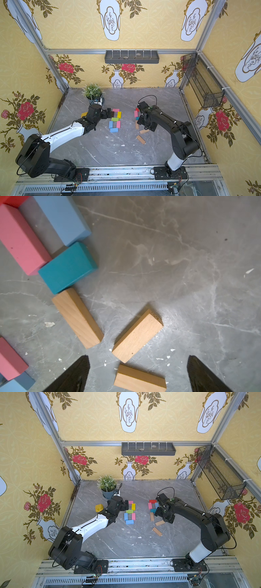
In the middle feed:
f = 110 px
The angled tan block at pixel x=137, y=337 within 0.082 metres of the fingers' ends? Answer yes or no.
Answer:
yes
